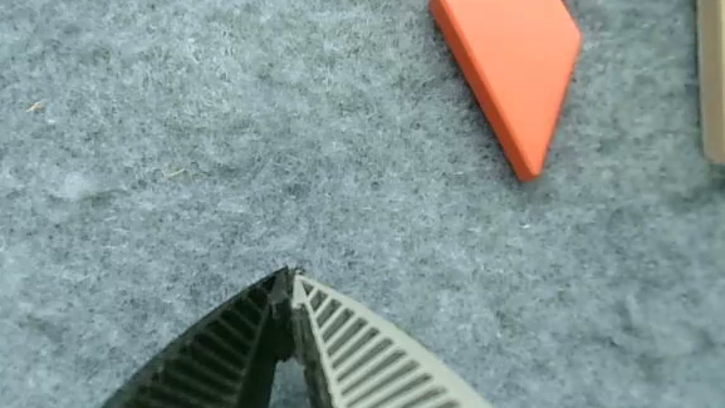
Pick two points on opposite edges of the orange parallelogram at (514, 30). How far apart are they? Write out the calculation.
Physical size ≈ 2.7 cm
Endpoints: (457, 61), (565, 4)
Apparent size = √((565 − 457)² + (61 − 4)²) = 122 px
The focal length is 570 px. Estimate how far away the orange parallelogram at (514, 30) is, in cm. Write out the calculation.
Depth = focal length × physical size / apparent size = 570 × 2.7 / 122 = 12.6 cm
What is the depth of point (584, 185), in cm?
13.2
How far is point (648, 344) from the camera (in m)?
0.126
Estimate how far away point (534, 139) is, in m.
0.125
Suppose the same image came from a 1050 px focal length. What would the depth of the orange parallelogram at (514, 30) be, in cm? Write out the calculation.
Depth = focal length × physical size / apparent size = 1050 × 2.7 / 122 = 23.2 cm
